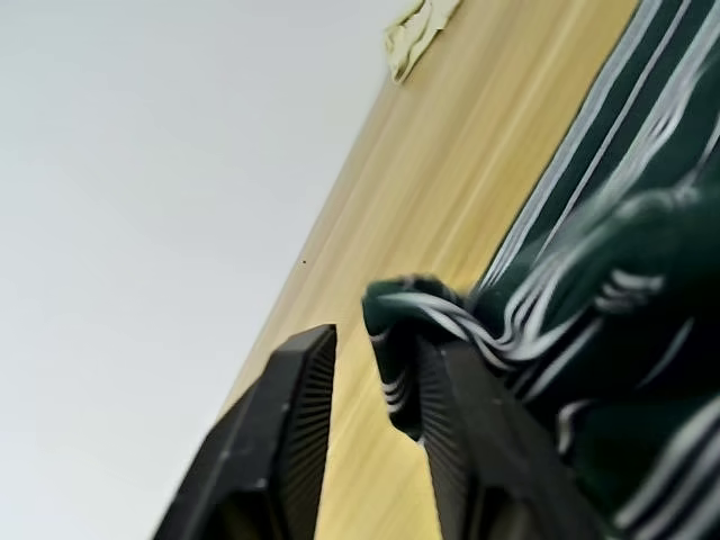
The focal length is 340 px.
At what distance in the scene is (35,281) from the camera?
0.443 m

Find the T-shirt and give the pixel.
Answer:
[420, 325]

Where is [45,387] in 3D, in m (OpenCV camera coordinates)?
(-0.453, 0.132, 0.475)

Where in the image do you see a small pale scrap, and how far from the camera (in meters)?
(419,29), 0.444 meters

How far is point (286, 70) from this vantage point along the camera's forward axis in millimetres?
465

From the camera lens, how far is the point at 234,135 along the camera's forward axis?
469 mm

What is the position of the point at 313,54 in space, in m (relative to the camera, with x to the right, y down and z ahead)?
(-0.075, -0.328, 0.469)

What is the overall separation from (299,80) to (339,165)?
12.4 cm

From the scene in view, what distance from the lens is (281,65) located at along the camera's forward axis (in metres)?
0.462

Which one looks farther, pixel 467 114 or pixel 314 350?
pixel 467 114

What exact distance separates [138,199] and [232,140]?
0.148 metres

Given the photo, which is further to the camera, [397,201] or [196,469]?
[397,201]

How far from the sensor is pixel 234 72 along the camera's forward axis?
447 mm

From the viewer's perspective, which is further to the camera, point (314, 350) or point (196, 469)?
point (314, 350)

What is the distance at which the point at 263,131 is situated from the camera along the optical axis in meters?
0.479

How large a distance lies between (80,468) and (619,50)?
2.538 ft

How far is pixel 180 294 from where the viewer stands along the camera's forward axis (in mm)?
507

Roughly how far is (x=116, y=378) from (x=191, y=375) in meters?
0.100

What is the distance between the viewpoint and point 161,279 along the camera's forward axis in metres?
0.492
